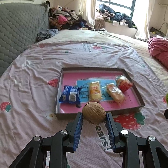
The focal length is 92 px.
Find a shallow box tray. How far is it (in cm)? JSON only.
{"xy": [65, 70], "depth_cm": 40.0}
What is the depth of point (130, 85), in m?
0.335
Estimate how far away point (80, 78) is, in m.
0.395
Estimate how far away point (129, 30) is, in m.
2.313
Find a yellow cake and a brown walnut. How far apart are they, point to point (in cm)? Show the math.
Yellow cake: pixel (95, 91), depth ≈ 31.7 cm
Brown walnut: pixel (94, 114), depth ≈ 11.2 cm
Gap in the image plane ≈ 2.9 cm
Depth gap = 31.7 - 11.2 = 20.5 cm
Distance = √(gap in the image plane² + depth gap²) = √(2.9² + 20.5²) = 20.7 cm
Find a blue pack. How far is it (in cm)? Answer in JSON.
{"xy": [70, 95], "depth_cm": 29.3}
